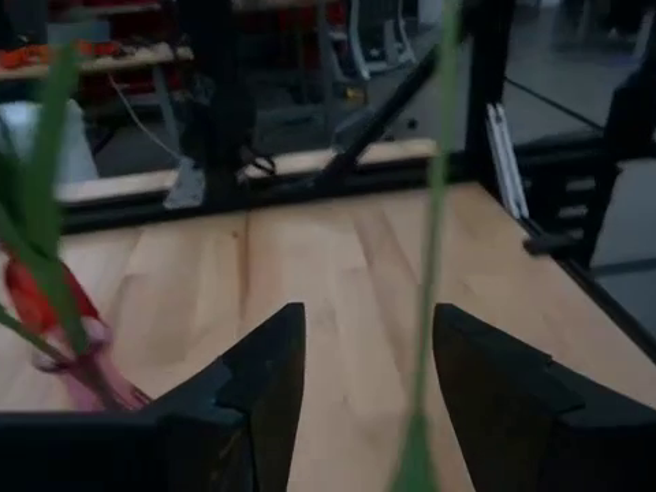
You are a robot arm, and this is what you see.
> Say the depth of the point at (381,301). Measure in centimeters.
44.0 cm
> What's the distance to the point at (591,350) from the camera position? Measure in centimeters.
36.4 cm
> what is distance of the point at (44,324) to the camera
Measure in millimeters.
412 mm
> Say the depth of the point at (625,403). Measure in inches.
2.4 in
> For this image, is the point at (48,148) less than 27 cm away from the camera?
yep
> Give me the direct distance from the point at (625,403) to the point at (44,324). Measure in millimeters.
469 mm
